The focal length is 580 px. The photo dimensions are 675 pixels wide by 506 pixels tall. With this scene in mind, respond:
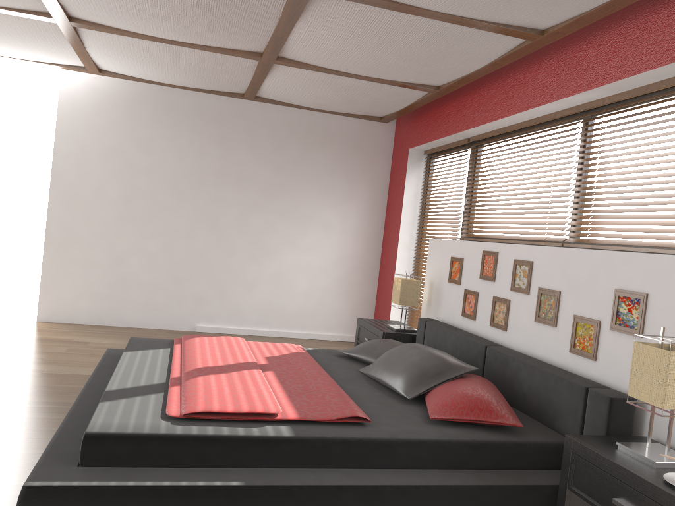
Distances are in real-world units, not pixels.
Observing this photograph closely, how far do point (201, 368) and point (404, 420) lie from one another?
1.08 meters

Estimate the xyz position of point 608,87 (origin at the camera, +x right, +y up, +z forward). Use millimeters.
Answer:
(1486, 908, 3203)

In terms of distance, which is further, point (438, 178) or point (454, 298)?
point (438, 178)

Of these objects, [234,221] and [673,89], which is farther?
[234,221]

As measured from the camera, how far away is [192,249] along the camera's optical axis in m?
5.95

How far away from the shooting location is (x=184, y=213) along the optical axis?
19.4 ft

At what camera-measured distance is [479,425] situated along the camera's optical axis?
276cm

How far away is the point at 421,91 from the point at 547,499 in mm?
3327

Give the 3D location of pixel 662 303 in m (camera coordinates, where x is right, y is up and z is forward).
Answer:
(1.40, -0.22, 2.52)

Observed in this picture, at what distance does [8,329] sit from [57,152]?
5.61 ft

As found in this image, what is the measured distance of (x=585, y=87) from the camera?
131 inches

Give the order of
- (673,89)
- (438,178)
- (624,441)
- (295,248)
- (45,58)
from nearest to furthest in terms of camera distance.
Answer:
(624,441) < (673,89) < (45,58) < (438,178) < (295,248)

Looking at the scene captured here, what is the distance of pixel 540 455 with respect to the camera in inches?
103

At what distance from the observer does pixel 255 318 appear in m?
6.15

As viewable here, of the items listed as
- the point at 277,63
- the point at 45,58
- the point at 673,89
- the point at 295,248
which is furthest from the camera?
the point at 295,248

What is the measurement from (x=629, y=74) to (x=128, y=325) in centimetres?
486

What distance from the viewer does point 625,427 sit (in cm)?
253

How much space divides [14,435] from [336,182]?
4.14 metres

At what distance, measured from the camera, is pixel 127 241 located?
19.0ft

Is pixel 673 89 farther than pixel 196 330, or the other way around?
pixel 196 330

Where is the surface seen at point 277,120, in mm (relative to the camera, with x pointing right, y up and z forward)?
(-623, 1380, 6104)

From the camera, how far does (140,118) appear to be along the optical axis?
5.76 meters

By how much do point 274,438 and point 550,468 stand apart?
1266 mm
